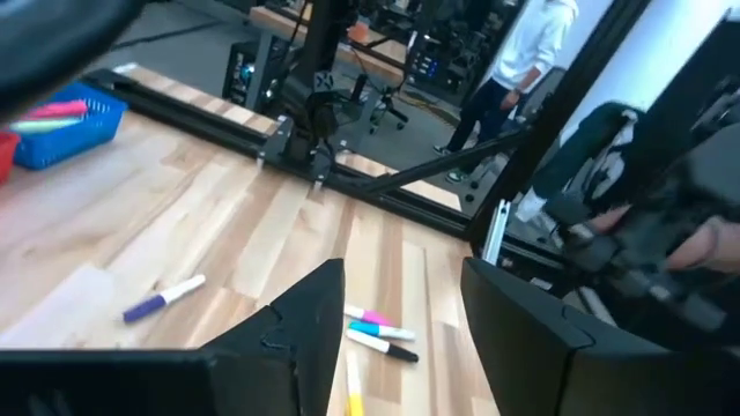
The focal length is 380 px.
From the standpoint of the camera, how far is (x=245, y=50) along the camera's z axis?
2.37 meters

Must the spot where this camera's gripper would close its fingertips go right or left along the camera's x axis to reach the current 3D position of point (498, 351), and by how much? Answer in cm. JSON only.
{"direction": "right", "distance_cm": 1.8}

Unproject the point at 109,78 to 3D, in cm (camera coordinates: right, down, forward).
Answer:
(-46.7, -23.7, 65.7)

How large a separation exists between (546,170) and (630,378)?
2.52 metres

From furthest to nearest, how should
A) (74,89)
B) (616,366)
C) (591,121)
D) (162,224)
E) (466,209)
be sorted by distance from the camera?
(591,121) > (466,209) > (74,89) > (162,224) > (616,366)

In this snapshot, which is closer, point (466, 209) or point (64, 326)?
point (64, 326)

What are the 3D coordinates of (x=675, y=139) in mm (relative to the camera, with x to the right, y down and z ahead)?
(1787, -426, 2180)

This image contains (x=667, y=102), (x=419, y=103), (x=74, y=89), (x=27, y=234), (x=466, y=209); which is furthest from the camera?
(x=419, y=103)

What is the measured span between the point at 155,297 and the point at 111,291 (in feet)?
0.14

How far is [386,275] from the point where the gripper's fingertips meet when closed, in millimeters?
446

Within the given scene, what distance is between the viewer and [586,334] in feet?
0.21

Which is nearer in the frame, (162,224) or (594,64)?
(162,224)

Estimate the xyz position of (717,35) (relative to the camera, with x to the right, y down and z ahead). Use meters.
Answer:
(2.104, -1.076, 2.265)

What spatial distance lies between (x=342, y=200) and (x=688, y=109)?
2531mm

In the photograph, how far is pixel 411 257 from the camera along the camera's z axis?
0.61 meters

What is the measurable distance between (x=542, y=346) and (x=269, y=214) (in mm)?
523

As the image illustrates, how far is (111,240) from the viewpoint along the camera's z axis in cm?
41.0

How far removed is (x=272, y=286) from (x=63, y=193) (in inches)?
10.60

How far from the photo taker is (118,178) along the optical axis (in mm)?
493

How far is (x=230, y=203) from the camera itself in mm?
541

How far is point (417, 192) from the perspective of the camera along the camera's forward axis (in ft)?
2.57

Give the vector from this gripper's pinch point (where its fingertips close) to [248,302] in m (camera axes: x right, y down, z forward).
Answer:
(-0.149, 0.082, 0.308)

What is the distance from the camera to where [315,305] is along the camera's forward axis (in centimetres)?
7.4

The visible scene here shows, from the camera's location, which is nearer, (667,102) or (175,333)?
(175,333)

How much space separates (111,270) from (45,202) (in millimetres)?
127

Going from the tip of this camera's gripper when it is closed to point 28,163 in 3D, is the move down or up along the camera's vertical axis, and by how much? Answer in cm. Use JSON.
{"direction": "up", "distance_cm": 7.6}

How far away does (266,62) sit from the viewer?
6.223 ft
